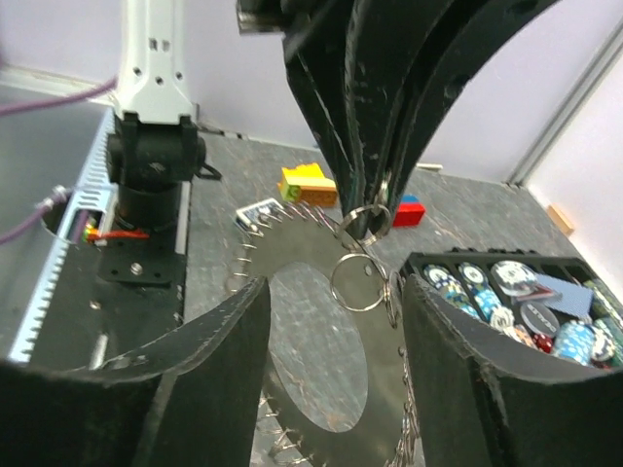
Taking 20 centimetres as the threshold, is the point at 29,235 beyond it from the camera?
yes

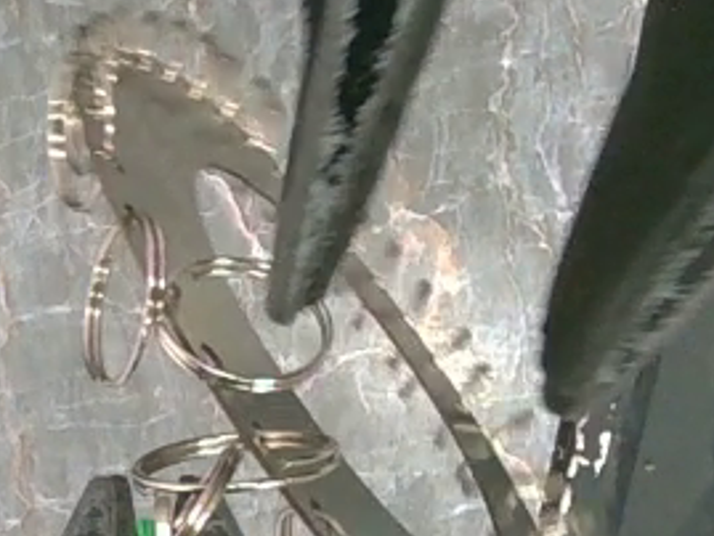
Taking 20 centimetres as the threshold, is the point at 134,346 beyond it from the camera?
yes

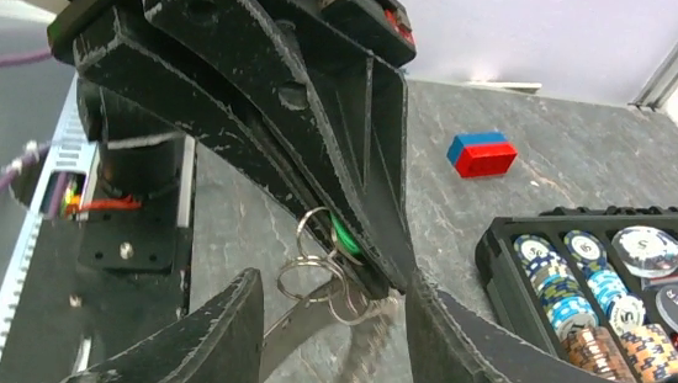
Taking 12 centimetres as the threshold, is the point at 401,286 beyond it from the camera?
yes

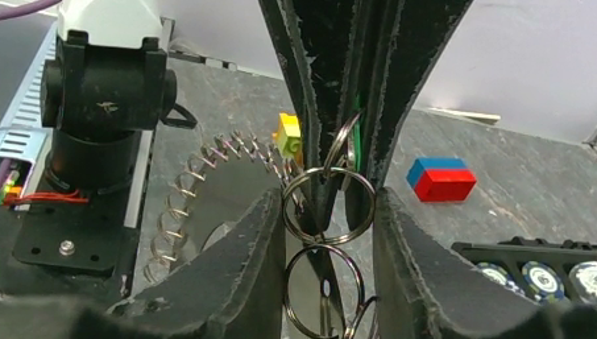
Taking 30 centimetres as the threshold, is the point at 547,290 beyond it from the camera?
yes

